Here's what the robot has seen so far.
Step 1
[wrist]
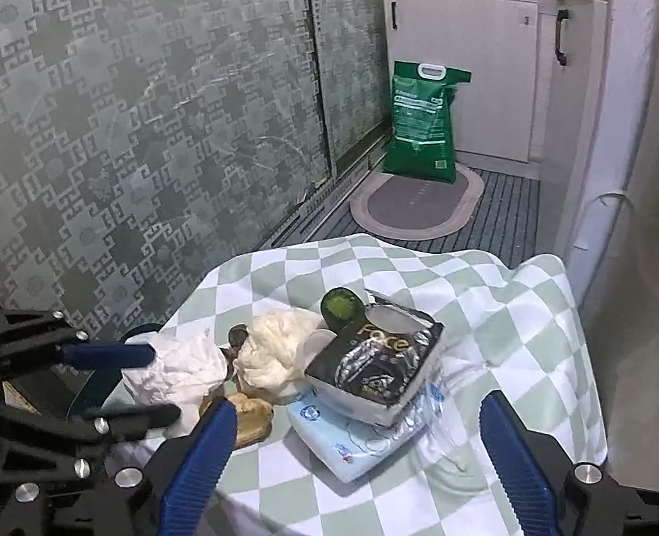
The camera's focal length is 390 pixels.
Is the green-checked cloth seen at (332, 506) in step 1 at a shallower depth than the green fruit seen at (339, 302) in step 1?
yep
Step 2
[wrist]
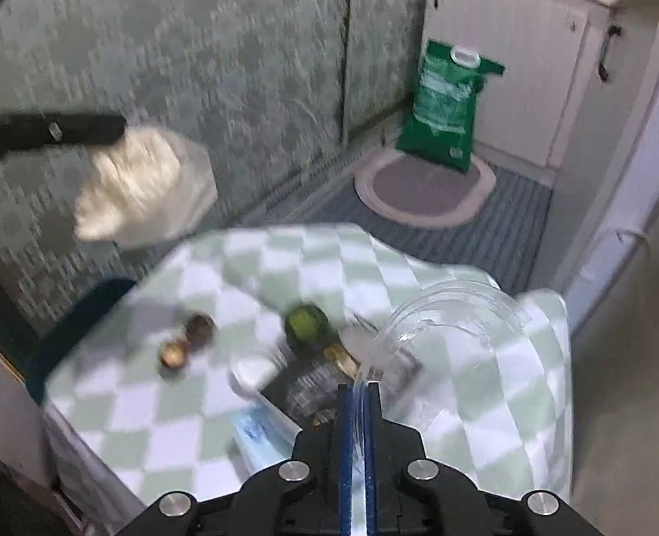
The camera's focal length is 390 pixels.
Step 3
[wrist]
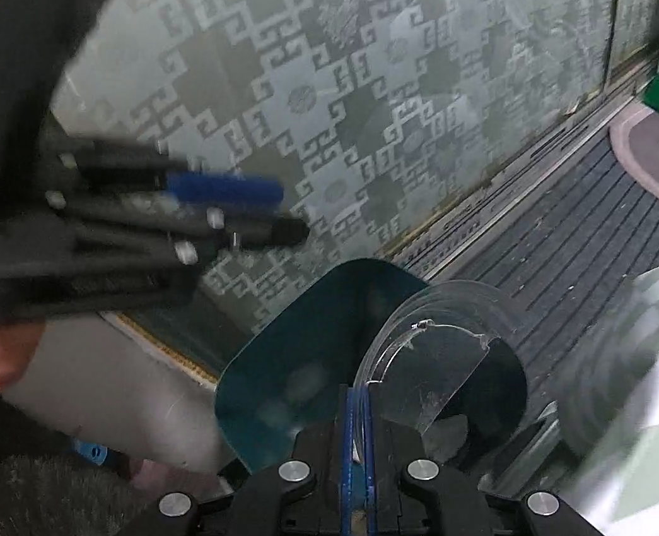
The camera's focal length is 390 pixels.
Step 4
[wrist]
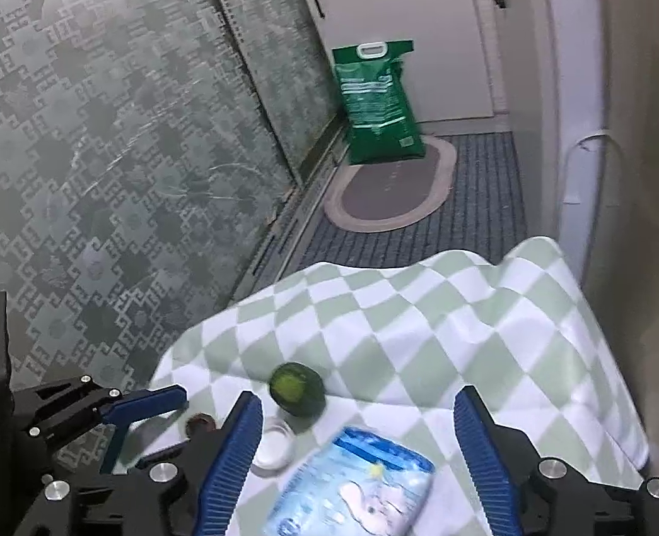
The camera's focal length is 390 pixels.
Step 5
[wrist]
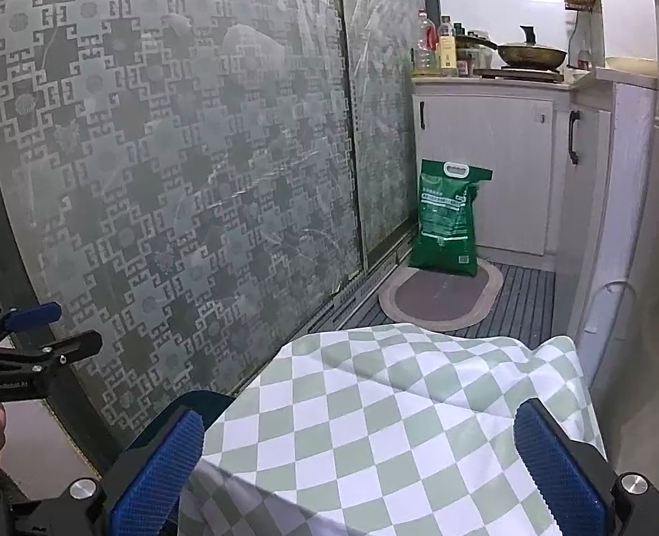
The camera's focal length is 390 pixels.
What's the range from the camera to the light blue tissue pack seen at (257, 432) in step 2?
about 18 centimeters
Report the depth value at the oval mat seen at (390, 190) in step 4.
about 116 centimeters
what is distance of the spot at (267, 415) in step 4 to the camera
about 22 centimeters
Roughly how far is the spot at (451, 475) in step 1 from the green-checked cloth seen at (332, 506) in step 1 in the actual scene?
about 6 centimeters
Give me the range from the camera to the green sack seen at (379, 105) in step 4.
about 119 centimeters
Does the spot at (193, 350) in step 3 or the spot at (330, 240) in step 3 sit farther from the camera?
the spot at (330, 240) in step 3
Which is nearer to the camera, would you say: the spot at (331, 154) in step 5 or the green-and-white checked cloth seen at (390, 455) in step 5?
the green-and-white checked cloth seen at (390, 455) in step 5
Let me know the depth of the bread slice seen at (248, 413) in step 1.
about 20 centimeters
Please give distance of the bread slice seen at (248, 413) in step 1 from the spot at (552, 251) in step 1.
about 52 centimeters
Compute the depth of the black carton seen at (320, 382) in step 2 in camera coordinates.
about 18 centimeters
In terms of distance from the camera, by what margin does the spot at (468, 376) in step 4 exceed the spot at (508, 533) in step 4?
about 13 centimeters
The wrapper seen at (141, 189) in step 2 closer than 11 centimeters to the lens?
nope
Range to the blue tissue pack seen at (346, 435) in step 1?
about 19 centimeters
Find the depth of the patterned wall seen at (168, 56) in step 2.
about 50 centimeters
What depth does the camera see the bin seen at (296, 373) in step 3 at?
about 43 centimeters
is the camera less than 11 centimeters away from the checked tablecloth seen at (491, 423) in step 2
nope
